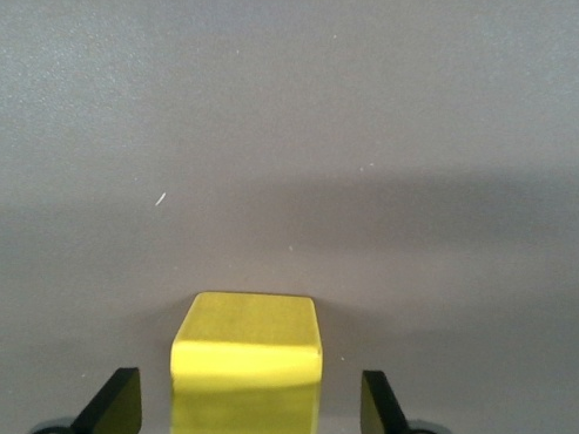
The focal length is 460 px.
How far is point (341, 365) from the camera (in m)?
0.199
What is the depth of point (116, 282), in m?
0.191
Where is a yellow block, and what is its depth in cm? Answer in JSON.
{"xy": [247, 350], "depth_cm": 15.1}
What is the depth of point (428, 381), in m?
0.200
